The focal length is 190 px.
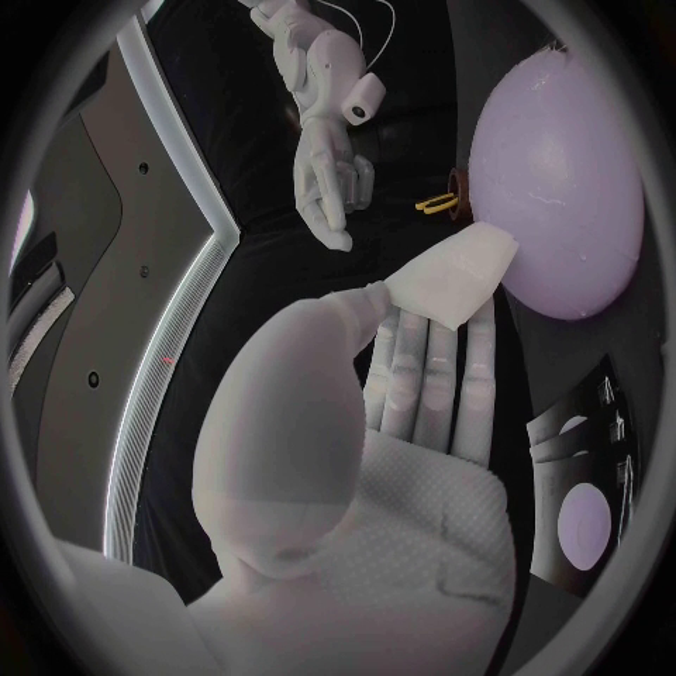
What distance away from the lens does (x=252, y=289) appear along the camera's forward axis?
1.031 meters

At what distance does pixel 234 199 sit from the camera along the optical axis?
1252 mm

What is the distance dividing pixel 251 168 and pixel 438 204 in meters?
1.334

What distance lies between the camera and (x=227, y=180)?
3.717ft

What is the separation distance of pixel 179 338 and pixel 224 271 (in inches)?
21.27

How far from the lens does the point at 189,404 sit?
32.21 inches

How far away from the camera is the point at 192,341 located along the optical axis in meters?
1.049

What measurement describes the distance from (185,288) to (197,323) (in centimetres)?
21.8

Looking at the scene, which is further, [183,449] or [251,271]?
[251,271]

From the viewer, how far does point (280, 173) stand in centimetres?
105.4

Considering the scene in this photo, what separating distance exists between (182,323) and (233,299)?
1.389ft

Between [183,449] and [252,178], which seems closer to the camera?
[183,449]

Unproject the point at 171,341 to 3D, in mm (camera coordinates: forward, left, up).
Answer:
(951, 1103, -12)

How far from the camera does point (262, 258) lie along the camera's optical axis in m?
1.149

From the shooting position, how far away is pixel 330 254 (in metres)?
0.918

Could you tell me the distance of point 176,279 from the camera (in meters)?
0.953

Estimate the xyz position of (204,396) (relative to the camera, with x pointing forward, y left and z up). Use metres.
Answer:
(0.806, 0.686, -0.232)

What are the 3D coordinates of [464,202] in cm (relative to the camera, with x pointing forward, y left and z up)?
(26.1, -21.8, 19.4)

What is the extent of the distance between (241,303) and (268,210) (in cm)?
69.6

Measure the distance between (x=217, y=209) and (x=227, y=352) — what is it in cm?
101.1
